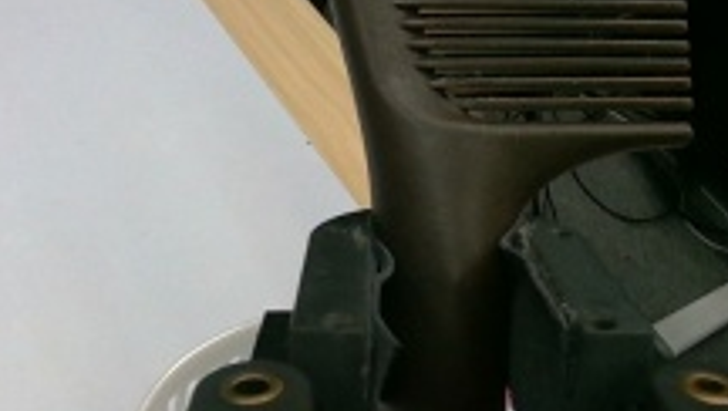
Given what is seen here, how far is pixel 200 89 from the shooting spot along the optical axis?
0.40 m

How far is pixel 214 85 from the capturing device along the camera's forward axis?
1.320 ft

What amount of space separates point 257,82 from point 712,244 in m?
1.42

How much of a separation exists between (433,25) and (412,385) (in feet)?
0.14

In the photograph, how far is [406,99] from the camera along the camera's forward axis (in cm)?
8.9

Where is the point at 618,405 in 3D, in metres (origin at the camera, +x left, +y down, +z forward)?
(-0.025, 0.020, 0.071)

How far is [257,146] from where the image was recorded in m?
0.38

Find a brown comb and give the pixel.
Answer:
(476, 133)

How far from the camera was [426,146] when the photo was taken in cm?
8.7

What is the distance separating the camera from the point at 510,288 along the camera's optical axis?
3.49 inches

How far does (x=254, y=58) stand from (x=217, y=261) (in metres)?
0.16

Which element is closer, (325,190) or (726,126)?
(325,190)

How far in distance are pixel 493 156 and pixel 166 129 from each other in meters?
0.31

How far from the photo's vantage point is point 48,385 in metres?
0.26

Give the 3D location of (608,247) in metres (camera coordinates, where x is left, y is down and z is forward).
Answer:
(-0.498, 0.086, 1.482)

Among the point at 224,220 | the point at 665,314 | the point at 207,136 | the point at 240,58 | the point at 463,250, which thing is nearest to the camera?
the point at 463,250

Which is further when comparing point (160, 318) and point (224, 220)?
point (224, 220)

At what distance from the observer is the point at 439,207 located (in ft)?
0.29
